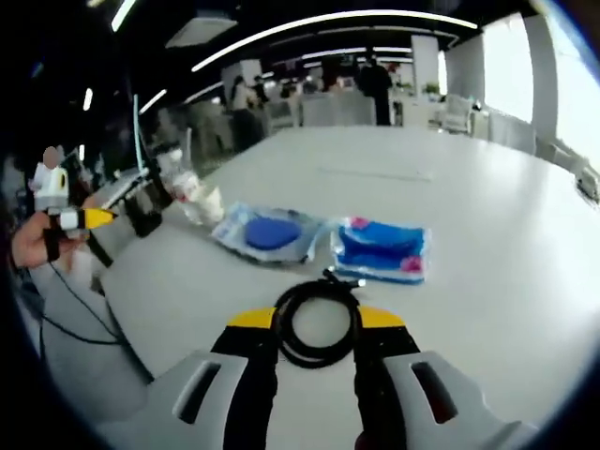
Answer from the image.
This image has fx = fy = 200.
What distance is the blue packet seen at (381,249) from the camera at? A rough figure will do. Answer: The blue packet seen at (381,249) sits about 10 inches away.
